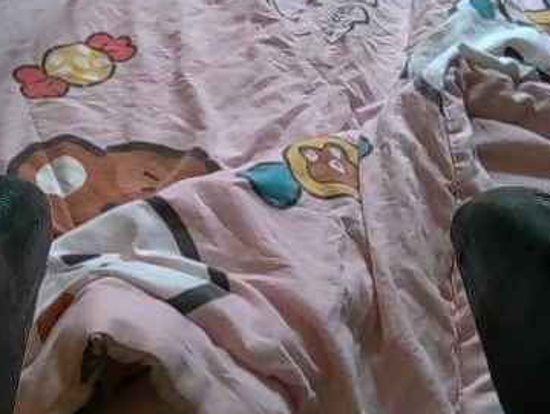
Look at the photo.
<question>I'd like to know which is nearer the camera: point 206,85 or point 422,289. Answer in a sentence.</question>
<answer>Looking at point 206,85 and point 422,289, the camera sits closer to point 422,289.</answer>
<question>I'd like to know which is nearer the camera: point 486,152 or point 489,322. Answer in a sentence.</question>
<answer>Looking at point 486,152 and point 489,322, the camera sits closer to point 489,322.</answer>
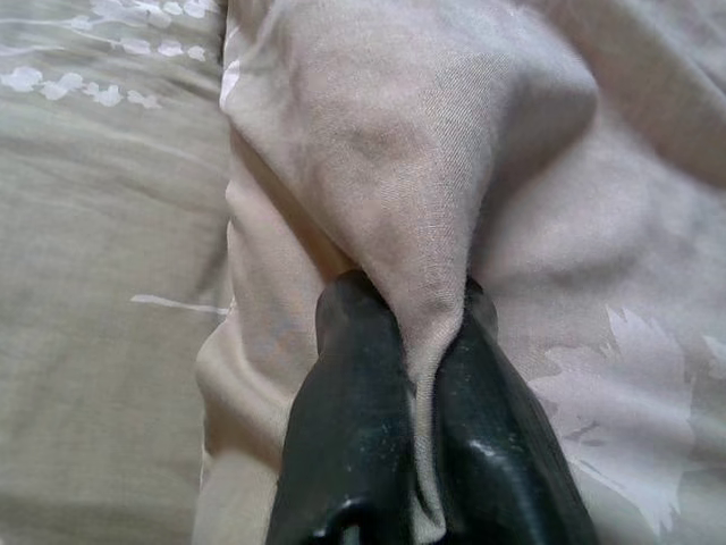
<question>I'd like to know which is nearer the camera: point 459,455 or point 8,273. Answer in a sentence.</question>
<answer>Looking at point 459,455 and point 8,273, the camera sits closer to point 459,455.</answer>
